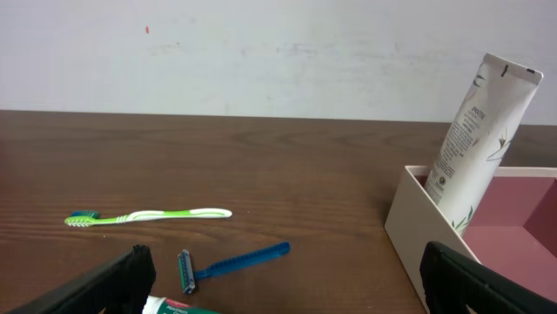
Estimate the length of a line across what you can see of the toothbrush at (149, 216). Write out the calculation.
Actual size ~ 19.3 cm
Opposite edges: (65, 219), (230, 215)
Size in the image = sqrt((230 - 65)**2 + (219 - 215)**2) = 165 px
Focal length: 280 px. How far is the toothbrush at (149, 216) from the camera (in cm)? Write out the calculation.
Depth = focal length * actual size / size in the image = 280 * 19.3 / 165 = 32.8 cm
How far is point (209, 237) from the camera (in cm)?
32.2
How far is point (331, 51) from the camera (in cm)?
55.9
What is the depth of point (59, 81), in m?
0.556
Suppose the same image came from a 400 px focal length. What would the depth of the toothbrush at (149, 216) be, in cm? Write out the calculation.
Depth = focal length * actual size / size in the image = 400 * 19.3 / 165 = 46.8 cm
